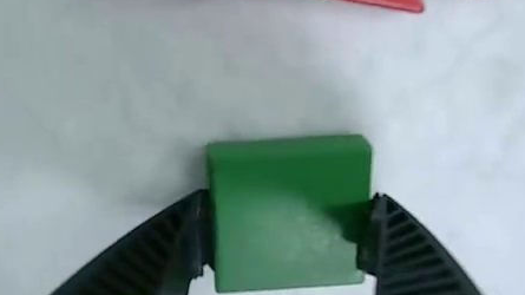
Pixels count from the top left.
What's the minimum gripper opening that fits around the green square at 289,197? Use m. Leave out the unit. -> 0.033
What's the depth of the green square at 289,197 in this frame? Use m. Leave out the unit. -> 0.112
